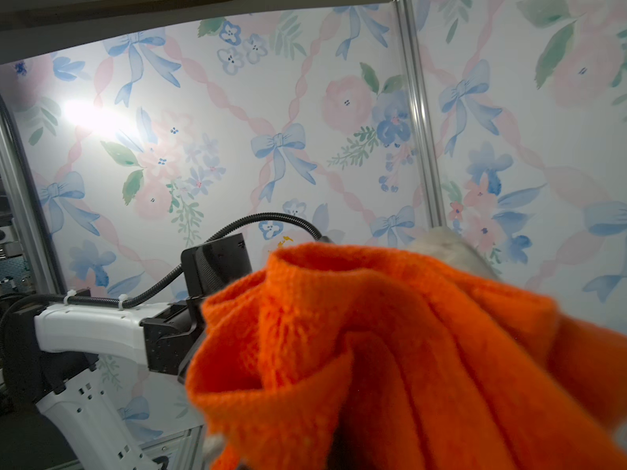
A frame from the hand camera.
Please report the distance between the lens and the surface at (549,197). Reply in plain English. The surface at (549,197) is at a depth of 51.0 cm.
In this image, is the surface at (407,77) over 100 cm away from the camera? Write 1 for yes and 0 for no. 0
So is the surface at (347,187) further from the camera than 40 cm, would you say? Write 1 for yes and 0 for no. 1
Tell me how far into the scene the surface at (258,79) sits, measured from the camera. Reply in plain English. In camera coordinates, the surface at (258,79) has a depth of 65.0 cm.
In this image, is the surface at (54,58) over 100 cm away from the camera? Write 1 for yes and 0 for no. 0
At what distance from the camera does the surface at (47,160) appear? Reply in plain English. In this image, the depth of the surface at (47,160) is roughly 58.8 cm.
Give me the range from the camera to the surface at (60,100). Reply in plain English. Judging by eye, the surface at (60,100) is 58.1 cm from the camera.
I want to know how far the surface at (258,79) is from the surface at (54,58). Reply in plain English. The vector from the surface at (258,79) to the surface at (54,58) has a length of 46.3 cm.
